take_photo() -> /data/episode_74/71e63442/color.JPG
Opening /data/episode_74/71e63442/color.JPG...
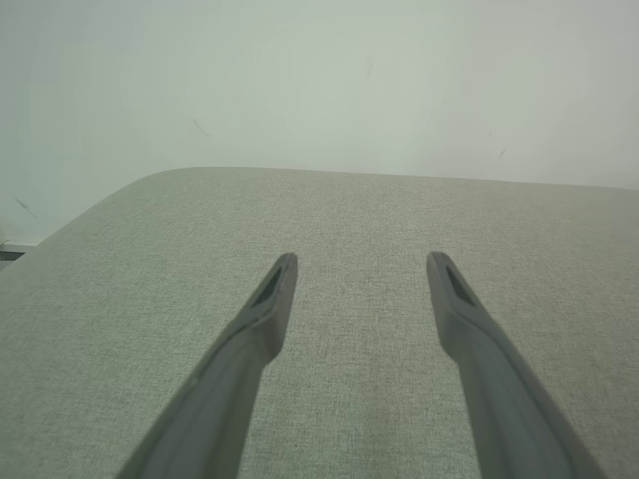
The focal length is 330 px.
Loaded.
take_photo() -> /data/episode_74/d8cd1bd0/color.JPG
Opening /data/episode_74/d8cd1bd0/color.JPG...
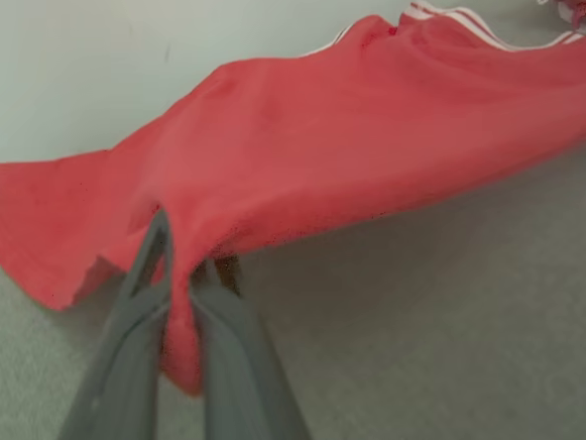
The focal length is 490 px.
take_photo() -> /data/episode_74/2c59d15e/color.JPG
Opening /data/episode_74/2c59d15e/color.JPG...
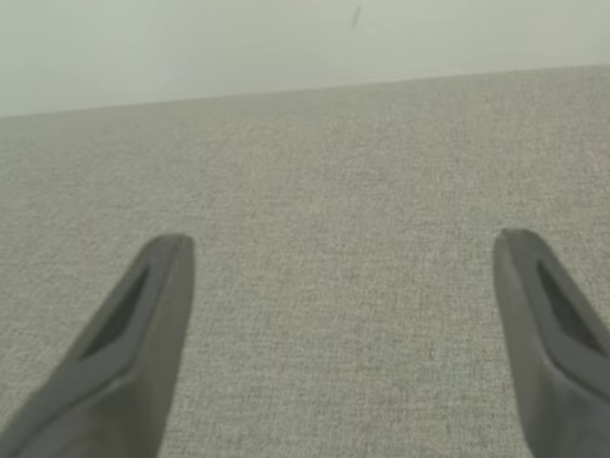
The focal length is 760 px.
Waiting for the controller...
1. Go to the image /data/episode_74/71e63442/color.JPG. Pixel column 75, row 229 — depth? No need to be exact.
15 inches.
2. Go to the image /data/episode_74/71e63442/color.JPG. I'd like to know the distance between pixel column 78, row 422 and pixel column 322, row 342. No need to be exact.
6 inches.
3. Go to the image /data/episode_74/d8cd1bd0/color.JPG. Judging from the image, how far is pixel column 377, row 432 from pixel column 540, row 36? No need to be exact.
15 inches.
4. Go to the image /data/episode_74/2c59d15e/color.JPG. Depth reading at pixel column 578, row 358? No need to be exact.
3 inches.
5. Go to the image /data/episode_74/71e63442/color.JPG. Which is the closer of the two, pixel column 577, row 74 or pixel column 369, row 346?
Pixel column 369, row 346.
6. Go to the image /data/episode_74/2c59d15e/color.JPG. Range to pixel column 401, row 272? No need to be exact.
11 inches.
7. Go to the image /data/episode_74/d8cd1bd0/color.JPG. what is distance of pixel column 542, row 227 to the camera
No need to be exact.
11 inches.
